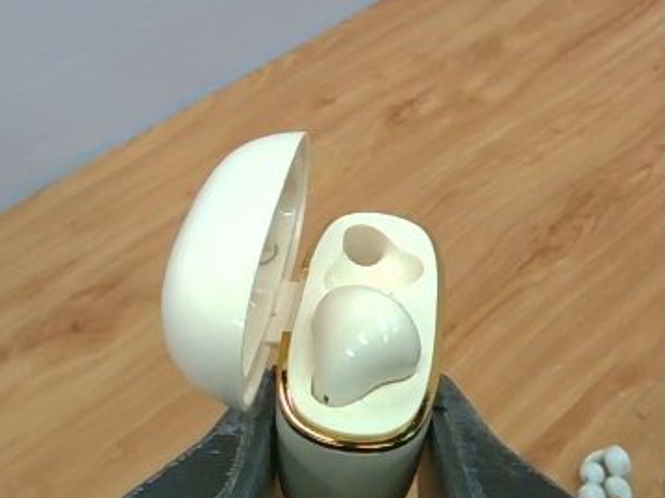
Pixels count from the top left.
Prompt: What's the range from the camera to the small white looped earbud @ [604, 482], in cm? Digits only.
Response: 42

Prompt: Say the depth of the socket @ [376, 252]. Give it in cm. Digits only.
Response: 14

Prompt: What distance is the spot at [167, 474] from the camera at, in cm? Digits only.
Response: 10

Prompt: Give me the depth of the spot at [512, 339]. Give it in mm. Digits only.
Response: 501

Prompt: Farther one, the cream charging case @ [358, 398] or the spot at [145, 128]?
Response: spot at [145, 128]

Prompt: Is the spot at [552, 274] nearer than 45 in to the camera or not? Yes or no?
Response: Yes

